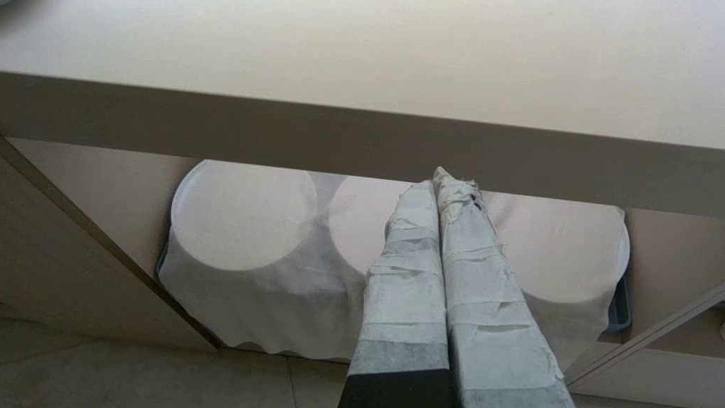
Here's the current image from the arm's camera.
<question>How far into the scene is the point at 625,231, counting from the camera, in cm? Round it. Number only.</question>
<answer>72</answer>
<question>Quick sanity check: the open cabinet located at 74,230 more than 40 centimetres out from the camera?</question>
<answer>Yes</answer>
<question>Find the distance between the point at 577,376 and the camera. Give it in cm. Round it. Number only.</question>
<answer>89</answer>
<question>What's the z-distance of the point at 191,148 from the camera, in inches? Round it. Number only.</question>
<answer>17</answer>
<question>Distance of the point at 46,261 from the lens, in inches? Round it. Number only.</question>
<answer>29</answer>
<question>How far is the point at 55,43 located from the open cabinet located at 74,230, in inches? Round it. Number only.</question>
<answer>12</answer>
